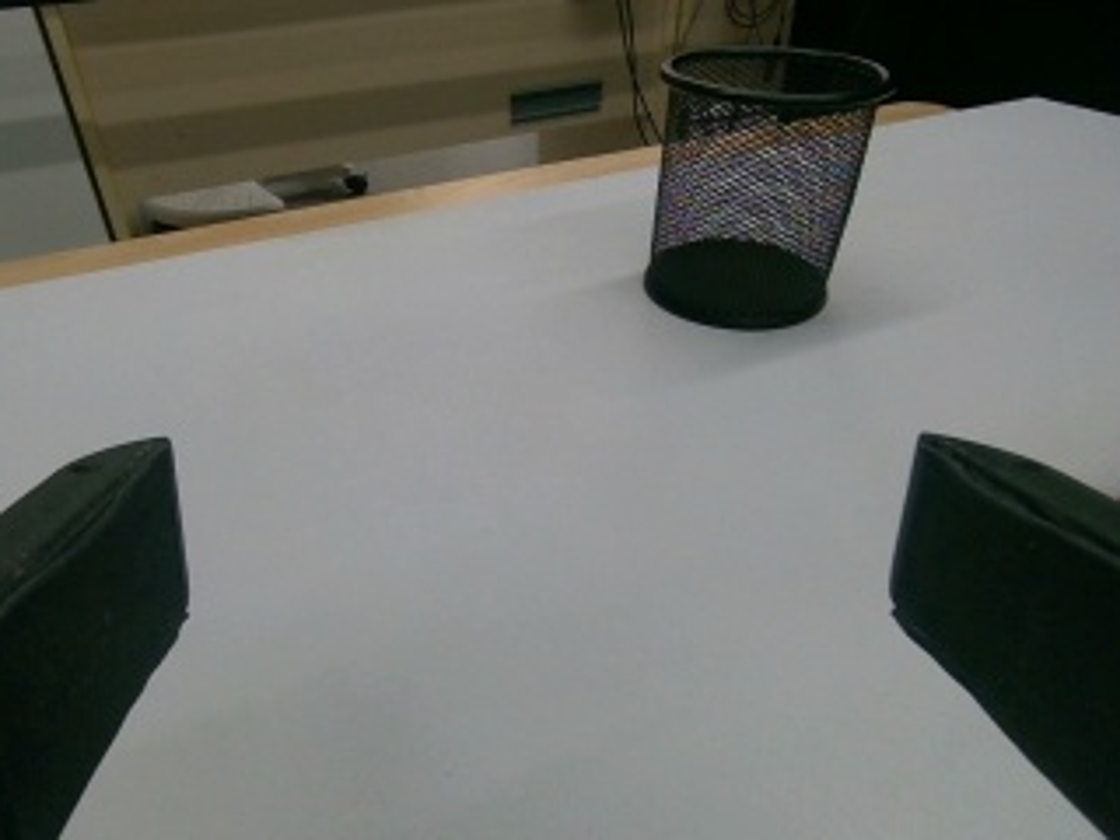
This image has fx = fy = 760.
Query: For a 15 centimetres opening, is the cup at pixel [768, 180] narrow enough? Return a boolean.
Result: True
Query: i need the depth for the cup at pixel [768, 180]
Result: The cup at pixel [768, 180] sits 30 centimetres from the camera.
